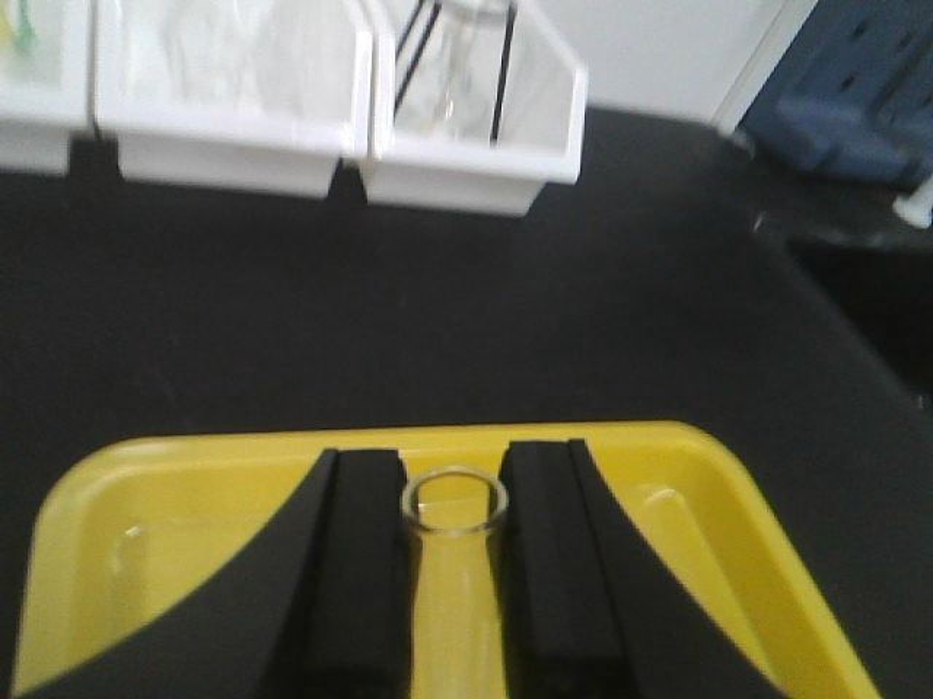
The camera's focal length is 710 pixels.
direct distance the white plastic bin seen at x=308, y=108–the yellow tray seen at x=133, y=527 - 32.6 centimeters.
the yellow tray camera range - 29.7 centimeters.
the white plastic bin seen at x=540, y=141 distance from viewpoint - 55.2 centimeters.
